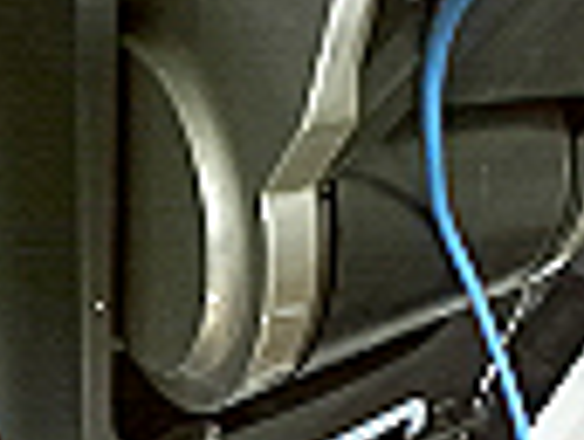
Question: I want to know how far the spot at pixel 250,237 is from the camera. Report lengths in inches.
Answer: 5.8 inches.

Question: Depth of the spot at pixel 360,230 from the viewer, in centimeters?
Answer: 16.1 centimeters.

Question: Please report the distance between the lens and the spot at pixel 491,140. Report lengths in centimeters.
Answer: 18.9 centimeters.

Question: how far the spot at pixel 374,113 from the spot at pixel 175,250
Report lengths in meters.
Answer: 0.065 meters.

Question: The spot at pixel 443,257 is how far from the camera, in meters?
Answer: 0.187 meters.

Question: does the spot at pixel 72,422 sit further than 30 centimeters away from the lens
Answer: No.

